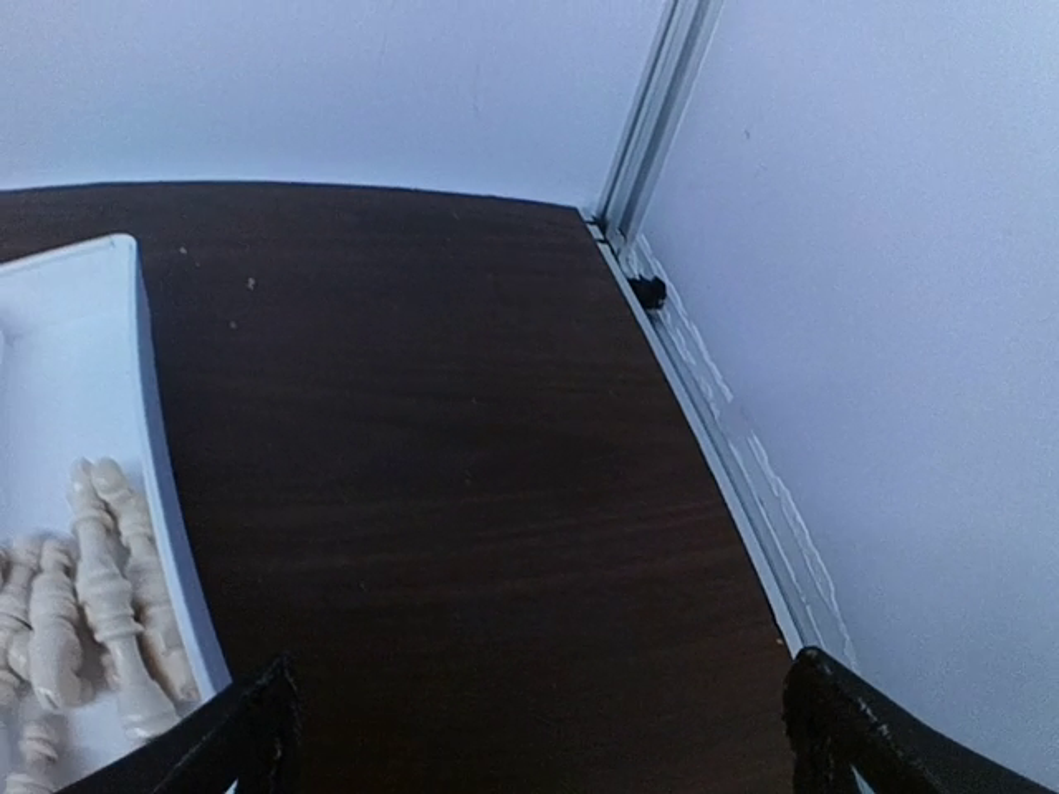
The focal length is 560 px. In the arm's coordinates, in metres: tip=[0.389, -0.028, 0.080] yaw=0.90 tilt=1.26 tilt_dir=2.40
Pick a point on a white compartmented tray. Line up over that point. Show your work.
White compartmented tray: pixel (78, 387)
Where the gripper would land: (491, 761)
Error right in the picture ≈ -0.192 m
Error up in the picture ≈ 0.109 m
Picture right, in the arm's axes = (cos(yaw), sin(yaw)) = (cos(0.90), sin(0.90)) = (0.622, 0.783)
Picture up, in the arm's axes = (-sin(yaw), cos(yaw)) = (-0.783, 0.622)
Move = error right × picture right + error up × picture up = -0.192 × (0.622, 0.783) + 0.109 × (-0.783, 0.622) = (-0.205, -0.083) m
Target = tip + move = (0.389, -0.028) + (-0.205, -0.083) = (0.184, -0.111) m
Length of the move = √((-0.205)² + (-0.083)²) = 0.221 m
Lined up already (within 0.02 m)? 0.221 ≥ 0.02, so no
